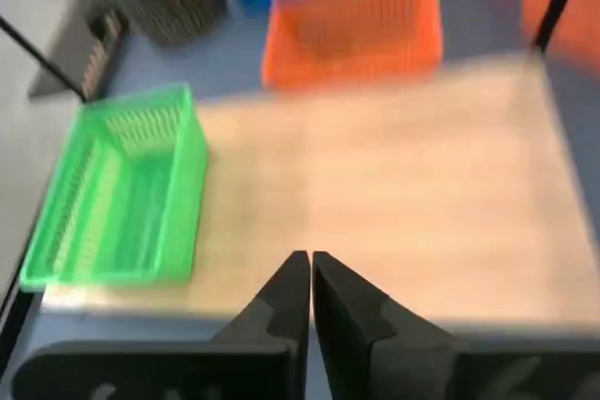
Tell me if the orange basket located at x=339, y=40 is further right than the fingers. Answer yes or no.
Yes.
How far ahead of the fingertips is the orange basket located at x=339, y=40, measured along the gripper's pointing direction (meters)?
In the pointing direction, the distance still to close between the jaws and the orange basket located at x=339, y=40 is 0.321 m.
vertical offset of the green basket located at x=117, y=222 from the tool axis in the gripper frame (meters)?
The gripper's vertical error to the green basket located at x=117, y=222, expressed in its own frame, is 0.074 m down.
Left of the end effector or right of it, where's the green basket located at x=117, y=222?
Relative to the end effector, the green basket located at x=117, y=222 falls on the left.
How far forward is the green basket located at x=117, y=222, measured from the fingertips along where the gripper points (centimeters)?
Only counting the approach direction, the green basket located at x=117, y=222 is forward of the fingertip plane by 20.8 cm.
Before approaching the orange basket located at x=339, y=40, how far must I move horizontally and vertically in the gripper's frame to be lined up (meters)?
Aligning the claw with the orange basket located at x=339, y=40 in the end effector's frame takes 0.054 m right and 0.088 m up.
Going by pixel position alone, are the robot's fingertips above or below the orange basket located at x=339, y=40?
The robot's fingertips appear below the orange basket located at x=339, y=40 in the picture.
